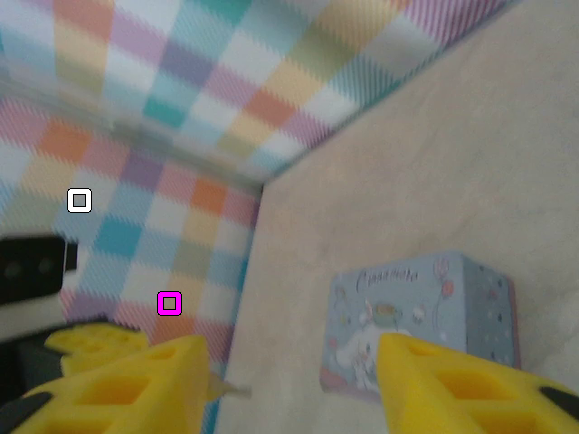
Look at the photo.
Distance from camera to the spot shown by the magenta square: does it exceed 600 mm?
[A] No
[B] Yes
[B] Yes
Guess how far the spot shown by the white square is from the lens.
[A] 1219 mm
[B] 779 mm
[B] 779 mm
